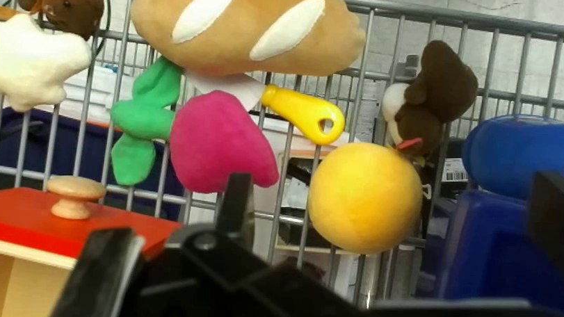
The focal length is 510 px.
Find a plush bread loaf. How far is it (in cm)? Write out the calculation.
Pixel: (247, 19)
Endpoints: (132, 21), (359, 21)
Apparent span = 359 - 132 = 227 px
Real span ≈ 13.6 cm
Depth = focal length · real span / apparent span = 510 · 13.6 / 227 = 30.6 cm
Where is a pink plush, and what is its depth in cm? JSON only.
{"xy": [216, 140], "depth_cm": 30.0}
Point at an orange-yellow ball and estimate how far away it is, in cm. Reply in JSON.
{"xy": [365, 198], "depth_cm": 28.2}
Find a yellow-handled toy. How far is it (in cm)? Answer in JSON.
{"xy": [303, 110], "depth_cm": 32.3}
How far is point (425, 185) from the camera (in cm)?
31.3
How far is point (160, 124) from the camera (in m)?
0.326
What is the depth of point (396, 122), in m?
0.307
